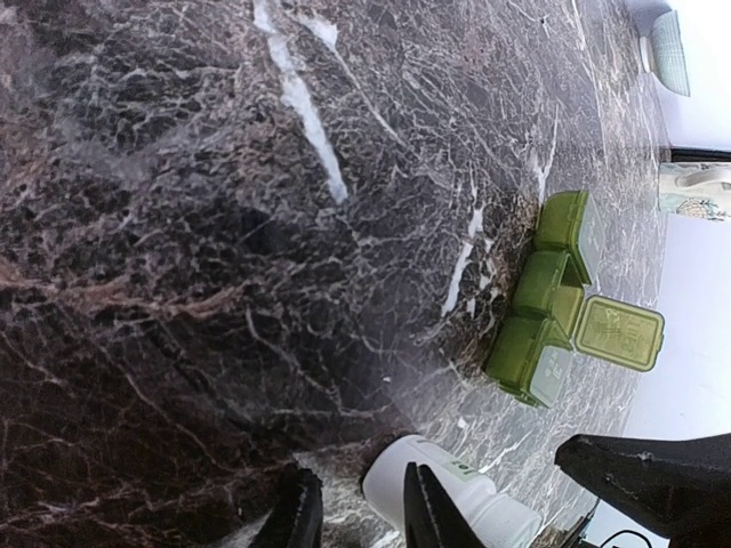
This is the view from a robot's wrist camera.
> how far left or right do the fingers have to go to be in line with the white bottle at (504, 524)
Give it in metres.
0.035 metres to the right, roughly.
